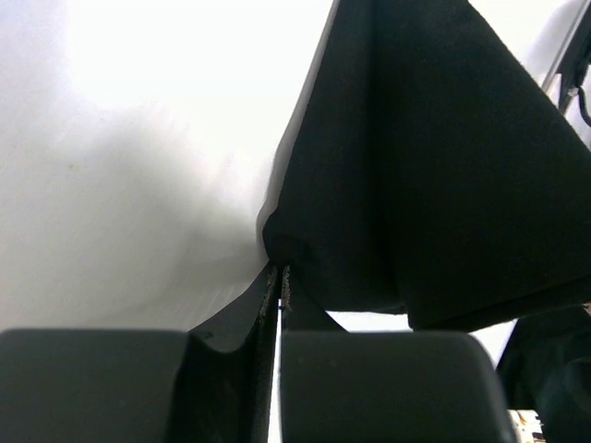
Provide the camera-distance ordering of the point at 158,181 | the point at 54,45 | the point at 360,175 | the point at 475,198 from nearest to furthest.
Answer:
the point at 54,45 < the point at 158,181 < the point at 475,198 < the point at 360,175

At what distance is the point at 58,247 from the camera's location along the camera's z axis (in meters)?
0.089

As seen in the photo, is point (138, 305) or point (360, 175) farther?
point (360, 175)

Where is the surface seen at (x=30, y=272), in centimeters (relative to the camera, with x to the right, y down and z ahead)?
(-6.4, 1.2, 8.7)

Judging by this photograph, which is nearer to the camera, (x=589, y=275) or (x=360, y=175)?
(x=589, y=275)

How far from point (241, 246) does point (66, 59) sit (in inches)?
3.04

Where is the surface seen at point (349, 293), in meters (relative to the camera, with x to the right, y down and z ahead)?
(0.025, 0.032, 0.168)

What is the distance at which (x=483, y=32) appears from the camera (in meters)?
0.122

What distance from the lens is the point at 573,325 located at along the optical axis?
87.6 centimetres

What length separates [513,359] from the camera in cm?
92.9

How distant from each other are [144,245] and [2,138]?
0.140 ft

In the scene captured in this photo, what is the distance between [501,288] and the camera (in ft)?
0.400

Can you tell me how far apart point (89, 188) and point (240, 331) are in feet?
0.173

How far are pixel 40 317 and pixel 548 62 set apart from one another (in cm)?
45.8

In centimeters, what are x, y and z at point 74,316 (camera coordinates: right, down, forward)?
(-6.0, 2.5, 9.7)

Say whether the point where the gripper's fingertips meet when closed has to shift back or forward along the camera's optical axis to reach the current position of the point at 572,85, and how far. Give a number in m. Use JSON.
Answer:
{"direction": "forward", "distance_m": 0.267}

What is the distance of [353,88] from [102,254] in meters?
0.107

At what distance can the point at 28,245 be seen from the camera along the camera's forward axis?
8.5cm

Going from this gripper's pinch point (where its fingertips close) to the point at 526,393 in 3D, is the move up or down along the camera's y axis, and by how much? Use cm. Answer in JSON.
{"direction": "down", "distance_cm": 40.4}

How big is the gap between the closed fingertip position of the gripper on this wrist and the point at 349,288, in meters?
0.038

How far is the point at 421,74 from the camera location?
137 millimetres

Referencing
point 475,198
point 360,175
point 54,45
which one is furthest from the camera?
point 360,175

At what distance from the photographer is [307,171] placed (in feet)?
0.458

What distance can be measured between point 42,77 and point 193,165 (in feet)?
0.139

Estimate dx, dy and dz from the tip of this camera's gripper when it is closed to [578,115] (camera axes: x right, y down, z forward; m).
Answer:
(0.372, -0.158, 0.315)

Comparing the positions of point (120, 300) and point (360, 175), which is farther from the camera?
point (360, 175)

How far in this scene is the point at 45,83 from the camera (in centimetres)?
7.7
